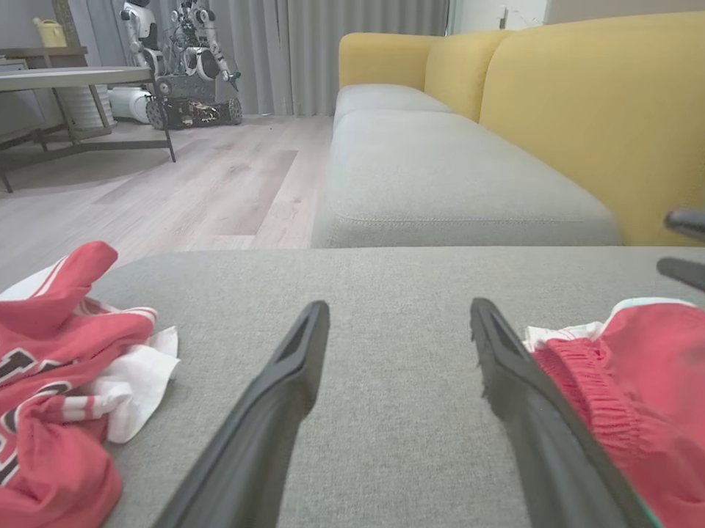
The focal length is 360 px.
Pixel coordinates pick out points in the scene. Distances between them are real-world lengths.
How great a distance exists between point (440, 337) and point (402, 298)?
0.197 feet

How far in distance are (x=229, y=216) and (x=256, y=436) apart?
1.463 meters

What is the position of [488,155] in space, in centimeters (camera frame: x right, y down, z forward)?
(31.6, -25.2, 81.1)

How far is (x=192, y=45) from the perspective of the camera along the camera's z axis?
2.930 metres

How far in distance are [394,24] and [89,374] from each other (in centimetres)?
375.7

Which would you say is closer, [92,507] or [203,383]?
[92,507]

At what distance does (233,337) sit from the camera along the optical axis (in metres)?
0.286

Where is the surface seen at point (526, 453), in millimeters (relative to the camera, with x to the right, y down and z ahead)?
(34, 37, 65)

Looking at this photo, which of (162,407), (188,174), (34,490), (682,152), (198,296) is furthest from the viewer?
(188,174)

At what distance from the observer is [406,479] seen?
7.07 inches

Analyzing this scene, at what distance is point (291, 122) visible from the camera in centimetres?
318.1

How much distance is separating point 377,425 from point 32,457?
0.162 meters

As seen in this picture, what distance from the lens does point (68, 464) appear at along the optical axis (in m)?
0.165

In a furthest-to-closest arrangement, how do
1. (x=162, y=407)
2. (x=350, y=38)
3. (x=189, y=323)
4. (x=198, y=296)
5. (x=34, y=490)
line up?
(x=350, y=38)
(x=198, y=296)
(x=189, y=323)
(x=162, y=407)
(x=34, y=490)

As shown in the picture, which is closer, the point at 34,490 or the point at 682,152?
the point at 34,490

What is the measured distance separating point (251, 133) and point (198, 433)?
284.1 cm

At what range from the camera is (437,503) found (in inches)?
6.64

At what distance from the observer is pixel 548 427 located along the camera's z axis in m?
0.059

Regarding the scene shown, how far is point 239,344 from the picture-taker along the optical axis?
0.916 ft

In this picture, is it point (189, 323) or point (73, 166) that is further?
point (73, 166)

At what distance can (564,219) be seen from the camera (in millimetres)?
588

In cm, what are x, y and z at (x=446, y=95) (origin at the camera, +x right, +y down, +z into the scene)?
(51.7, -93.0, 196.1)

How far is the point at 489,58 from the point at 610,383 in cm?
161.7
